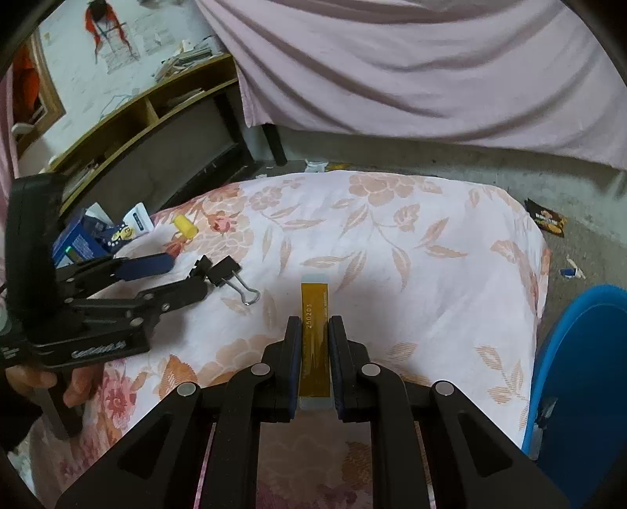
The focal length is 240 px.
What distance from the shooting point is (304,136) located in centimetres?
109.7

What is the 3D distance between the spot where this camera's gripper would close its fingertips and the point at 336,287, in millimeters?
31

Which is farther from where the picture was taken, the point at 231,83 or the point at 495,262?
the point at 231,83

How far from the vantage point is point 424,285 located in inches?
4.87

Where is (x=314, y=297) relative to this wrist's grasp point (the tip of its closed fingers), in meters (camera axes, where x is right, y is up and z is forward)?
(0.001, 0.017, -0.002)

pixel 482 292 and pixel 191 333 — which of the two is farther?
pixel 191 333

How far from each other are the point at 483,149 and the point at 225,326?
101.5 centimetres

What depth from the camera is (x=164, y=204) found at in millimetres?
1060

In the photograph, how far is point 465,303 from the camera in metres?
0.106

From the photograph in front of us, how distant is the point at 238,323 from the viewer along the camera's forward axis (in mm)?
146

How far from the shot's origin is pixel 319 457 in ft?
0.262

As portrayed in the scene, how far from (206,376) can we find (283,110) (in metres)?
1.048

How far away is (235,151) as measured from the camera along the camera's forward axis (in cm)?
130.4

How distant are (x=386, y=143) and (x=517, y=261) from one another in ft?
3.194

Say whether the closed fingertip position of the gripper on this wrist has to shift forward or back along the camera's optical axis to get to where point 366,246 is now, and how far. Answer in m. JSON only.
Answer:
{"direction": "forward", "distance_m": 0.027}

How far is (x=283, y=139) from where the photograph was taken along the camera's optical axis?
1173 millimetres

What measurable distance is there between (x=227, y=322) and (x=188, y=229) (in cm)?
12.0

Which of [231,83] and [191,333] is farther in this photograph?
[231,83]

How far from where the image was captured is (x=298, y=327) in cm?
10.9

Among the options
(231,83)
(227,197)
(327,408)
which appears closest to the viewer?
(327,408)

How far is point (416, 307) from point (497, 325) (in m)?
0.047

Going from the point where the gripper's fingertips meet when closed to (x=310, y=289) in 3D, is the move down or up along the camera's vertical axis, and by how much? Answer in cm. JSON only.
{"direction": "up", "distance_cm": 2.1}

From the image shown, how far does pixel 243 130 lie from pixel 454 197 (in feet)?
4.618

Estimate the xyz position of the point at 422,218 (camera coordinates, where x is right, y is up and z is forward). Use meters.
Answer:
(0.075, 0.029, 0.150)

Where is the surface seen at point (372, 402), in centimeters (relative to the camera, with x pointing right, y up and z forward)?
(1.9, -4.5, 6.4)

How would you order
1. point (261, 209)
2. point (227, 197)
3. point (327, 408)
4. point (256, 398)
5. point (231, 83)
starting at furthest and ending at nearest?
point (231, 83) → point (227, 197) → point (261, 209) → point (327, 408) → point (256, 398)

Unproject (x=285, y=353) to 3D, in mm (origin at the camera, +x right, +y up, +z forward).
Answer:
(-10, -37, 90)
